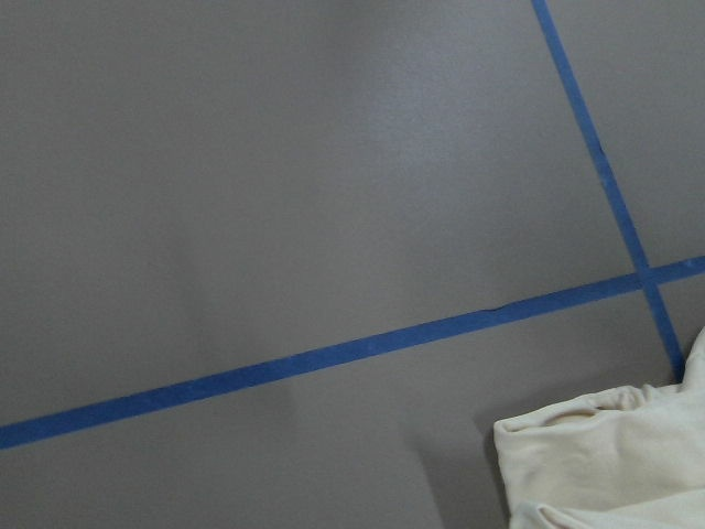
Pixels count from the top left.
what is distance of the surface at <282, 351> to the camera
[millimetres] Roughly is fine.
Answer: 256 millimetres.
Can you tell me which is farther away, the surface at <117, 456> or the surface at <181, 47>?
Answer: The surface at <181, 47>.
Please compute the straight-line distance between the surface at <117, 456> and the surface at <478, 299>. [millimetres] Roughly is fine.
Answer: 194 millimetres.
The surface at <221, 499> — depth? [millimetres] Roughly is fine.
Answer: 236 millimetres.
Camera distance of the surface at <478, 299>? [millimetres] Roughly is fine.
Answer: 277 millimetres.
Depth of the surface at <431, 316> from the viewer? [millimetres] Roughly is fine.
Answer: 271 millimetres.
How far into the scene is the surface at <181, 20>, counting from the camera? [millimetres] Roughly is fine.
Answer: 291 millimetres.
